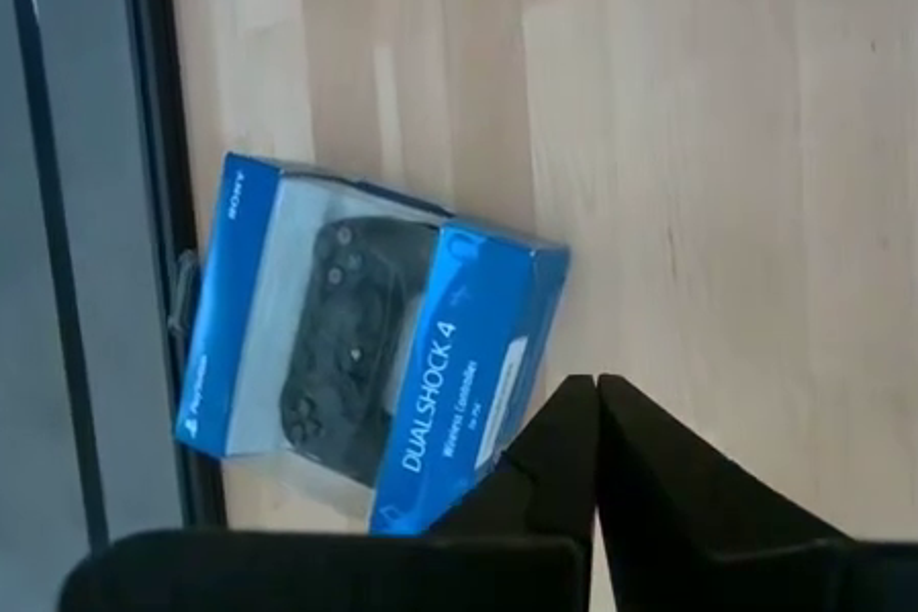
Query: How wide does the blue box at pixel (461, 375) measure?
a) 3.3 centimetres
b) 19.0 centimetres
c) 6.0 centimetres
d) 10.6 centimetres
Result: b)
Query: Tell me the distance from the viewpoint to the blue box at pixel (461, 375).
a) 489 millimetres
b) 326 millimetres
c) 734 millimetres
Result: b)
